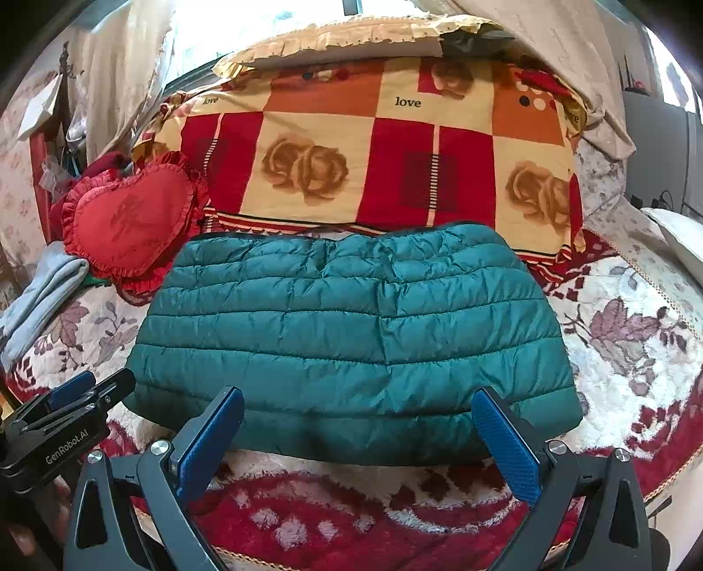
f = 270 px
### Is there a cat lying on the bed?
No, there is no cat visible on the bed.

### Find the depth of pixel (536, 286). No need to be exact. Tell me briefly.
Looks like 23 cm.

### what depth is pixel (544, 463) at
No need to be exact. Tell me briefly.
Close to 6 cm.

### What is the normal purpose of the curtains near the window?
Curtains are normally used to block light and provide privacy.

### Report the depth value at the folded teal quilted jacket located at (352, 326). No need to be exact. Tell me briefly.
Its depth is about 21 cm.

### how far away is the folded teal quilted jacket located at (352, 326) from pixel (408, 432)
No need to be exact. Tell me briefly.
Just about 9 cm.

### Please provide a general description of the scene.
A teal quilted item lies on a bed with a red and white floral cover, with the jaws of a gripper in the foreground. Behind it is a checked fabric in red, orange and cream decorated with roses, and a red heart-shaped cushion rests to the left. Curtains and a bright window are visible in the background.

